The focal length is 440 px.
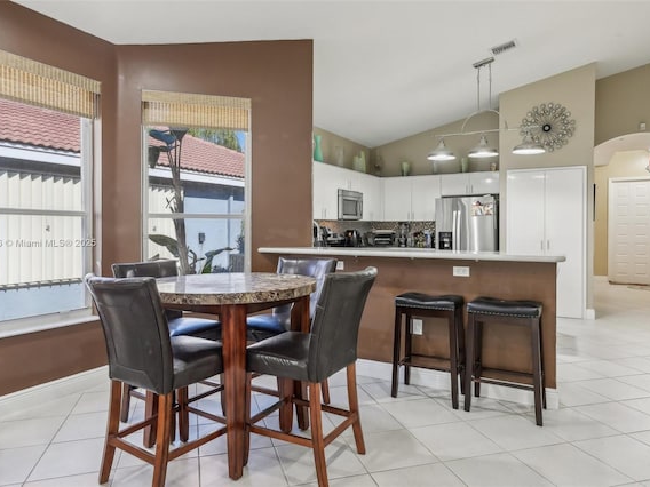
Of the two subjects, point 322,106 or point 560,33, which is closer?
point 560,33

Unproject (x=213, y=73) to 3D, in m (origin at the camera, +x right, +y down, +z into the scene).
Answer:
(-0.98, -1.49, 3.79)

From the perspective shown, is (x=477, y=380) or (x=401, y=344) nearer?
(x=477, y=380)

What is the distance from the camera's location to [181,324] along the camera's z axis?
2751mm

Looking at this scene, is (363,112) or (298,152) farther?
(363,112)

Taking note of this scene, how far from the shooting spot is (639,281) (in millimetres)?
9355

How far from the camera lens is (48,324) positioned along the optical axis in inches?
123

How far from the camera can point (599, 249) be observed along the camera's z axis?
9.88m

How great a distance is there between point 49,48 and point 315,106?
3340mm

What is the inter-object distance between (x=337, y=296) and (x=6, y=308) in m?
2.48

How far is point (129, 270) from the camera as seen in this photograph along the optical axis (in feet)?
8.94

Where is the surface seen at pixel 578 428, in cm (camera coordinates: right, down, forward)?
(152, 111, 264)

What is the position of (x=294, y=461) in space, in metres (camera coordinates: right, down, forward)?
(-0.16, 1.11, 2.22)

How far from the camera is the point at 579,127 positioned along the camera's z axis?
5.74 metres

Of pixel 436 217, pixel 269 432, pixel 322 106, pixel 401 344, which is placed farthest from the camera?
pixel 436 217

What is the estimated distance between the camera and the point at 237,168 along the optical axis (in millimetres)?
3978

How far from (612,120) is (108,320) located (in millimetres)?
6930

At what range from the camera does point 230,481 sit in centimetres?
203

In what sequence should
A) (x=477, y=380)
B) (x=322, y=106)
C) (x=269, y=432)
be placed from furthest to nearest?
(x=322, y=106) → (x=477, y=380) → (x=269, y=432)

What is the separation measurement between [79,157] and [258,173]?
144 centimetres

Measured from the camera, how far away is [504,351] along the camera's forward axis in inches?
121

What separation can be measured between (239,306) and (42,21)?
8.62 ft

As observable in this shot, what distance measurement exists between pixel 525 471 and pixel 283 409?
1.27m
